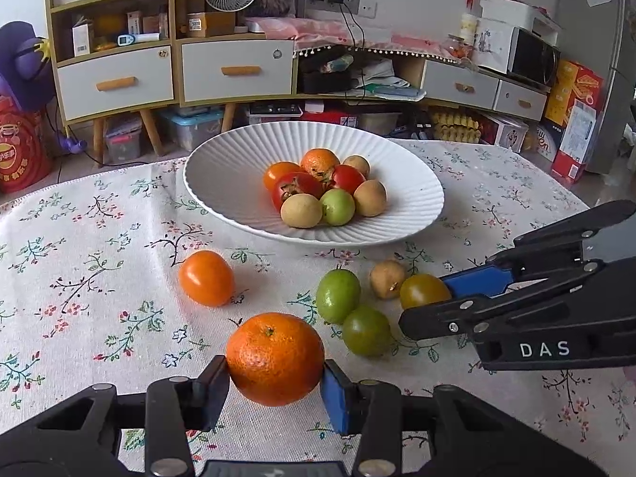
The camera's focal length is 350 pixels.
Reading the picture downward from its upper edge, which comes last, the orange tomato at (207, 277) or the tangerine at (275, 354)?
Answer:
the tangerine
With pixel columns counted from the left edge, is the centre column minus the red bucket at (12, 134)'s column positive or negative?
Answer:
positive
